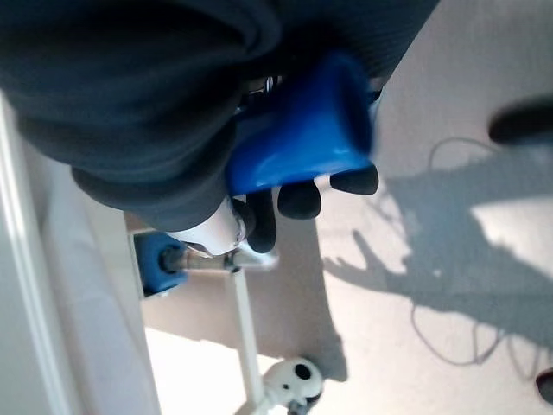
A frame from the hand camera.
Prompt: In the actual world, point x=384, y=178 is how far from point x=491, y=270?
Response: 25.1 centimeters

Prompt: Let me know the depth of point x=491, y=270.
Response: 49.0 centimeters

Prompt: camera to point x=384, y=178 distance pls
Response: 58.5 centimeters

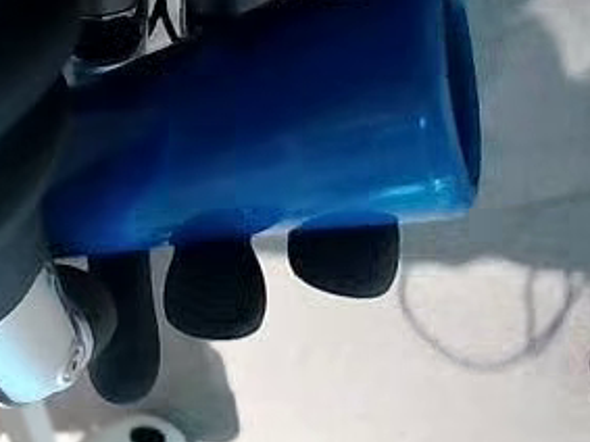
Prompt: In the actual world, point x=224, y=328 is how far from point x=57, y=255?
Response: 3.7 centimeters

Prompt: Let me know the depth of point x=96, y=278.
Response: 12.5 centimeters

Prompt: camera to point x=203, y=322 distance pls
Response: 12.9 centimeters

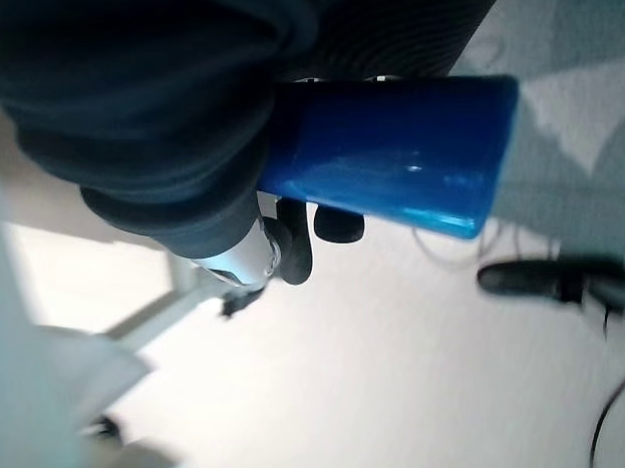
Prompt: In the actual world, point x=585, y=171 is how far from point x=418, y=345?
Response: 39.9 centimeters

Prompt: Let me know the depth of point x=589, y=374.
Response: 55.9 centimeters

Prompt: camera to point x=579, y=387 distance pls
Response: 57.0 centimeters

